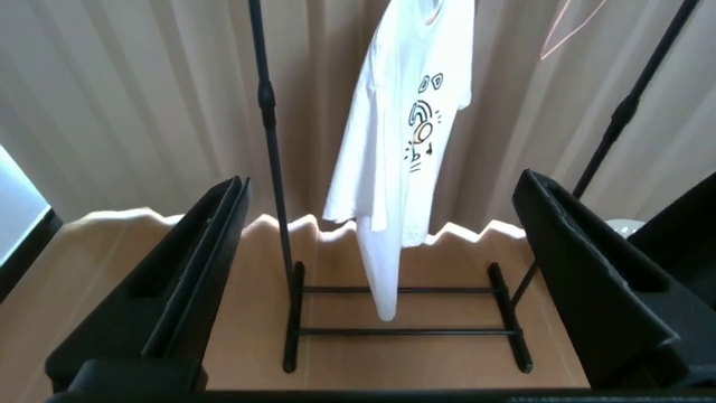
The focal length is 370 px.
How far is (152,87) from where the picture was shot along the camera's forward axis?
3.580ft

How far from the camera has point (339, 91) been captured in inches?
43.48

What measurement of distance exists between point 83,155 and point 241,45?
73.8cm

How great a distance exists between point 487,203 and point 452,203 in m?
0.132

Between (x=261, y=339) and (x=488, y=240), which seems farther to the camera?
(x=488, y=240)

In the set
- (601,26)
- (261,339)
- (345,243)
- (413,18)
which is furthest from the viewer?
(345,243)

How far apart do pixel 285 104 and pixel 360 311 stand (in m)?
0.739

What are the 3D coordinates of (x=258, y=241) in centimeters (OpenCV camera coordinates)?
(-38.6, 16.3, 149.3)

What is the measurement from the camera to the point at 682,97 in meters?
1.130

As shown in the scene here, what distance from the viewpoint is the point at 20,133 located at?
1.206 metres

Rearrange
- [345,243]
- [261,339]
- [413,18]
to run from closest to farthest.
[413,18], [261,339], [345,243]

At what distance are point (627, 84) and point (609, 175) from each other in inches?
14.72

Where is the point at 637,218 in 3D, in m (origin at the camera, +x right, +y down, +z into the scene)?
(1.186, 0.075, 1.520)

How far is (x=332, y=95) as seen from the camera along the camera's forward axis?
3.664ft

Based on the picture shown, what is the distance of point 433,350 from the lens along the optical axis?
1192 mm

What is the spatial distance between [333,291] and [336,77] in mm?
734

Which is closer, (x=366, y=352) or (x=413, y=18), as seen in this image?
(x=413, y=18)

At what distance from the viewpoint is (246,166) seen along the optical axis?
1316 millimetres

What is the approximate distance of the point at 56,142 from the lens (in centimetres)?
123.5

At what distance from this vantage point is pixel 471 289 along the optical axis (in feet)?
4.432

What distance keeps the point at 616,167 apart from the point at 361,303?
1049mm

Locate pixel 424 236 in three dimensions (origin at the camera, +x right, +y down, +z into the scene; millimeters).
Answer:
(208, 105, 1082)
